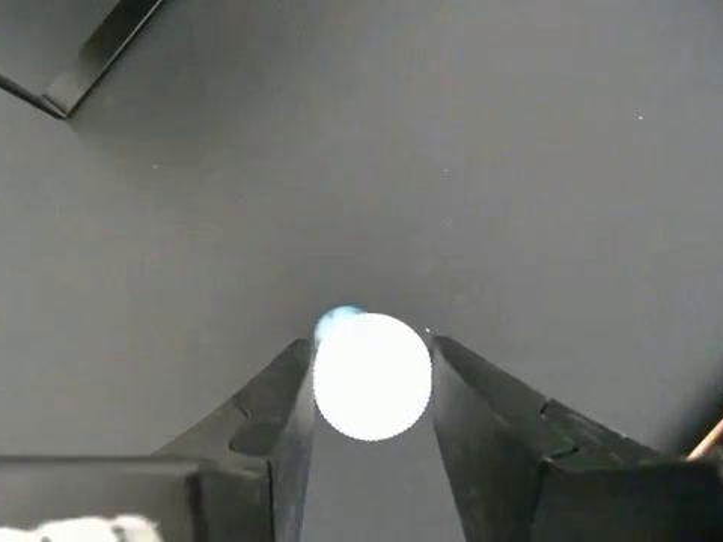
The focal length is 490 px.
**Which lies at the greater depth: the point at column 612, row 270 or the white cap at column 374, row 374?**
point at column 612, row 270

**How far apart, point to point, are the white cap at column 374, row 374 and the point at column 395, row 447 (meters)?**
0.069

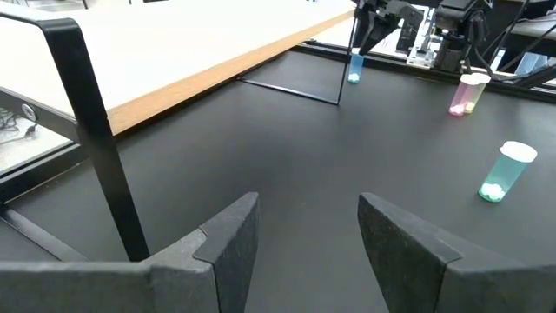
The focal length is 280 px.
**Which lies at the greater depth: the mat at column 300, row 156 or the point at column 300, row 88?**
point at column 300, row 88

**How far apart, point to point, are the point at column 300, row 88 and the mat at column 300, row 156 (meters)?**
0.216

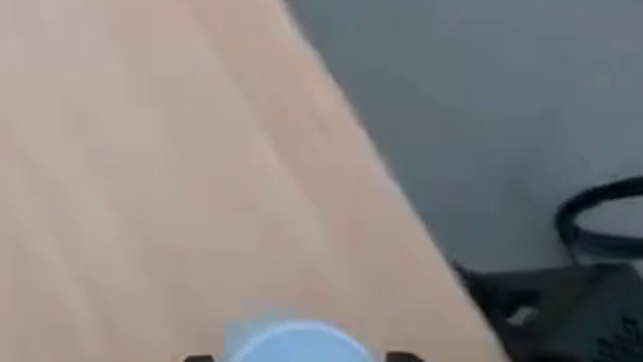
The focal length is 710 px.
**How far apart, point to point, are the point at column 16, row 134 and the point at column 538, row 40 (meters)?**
1.232

